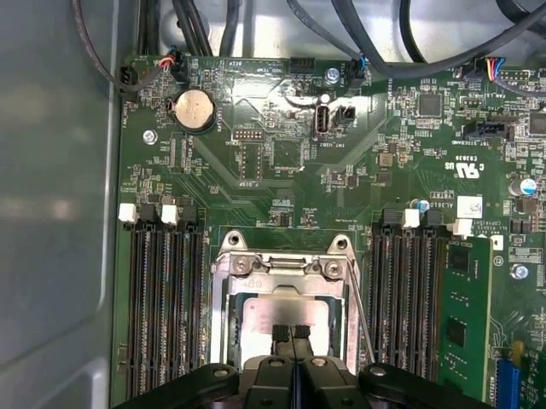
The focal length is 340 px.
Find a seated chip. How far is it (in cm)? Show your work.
Pixel: (429, 101)
Endpoints: (419, 105), (441, 105)
Apparent size = 441 - 419 = 22 px
Physical size ~ 1.2 cm
Distance = focal length * physical size / apparent size = 340 * 1.2 / 22 = 18.5 cm
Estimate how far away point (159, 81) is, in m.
0.18
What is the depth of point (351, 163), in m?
0.18
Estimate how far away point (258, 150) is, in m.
0.18
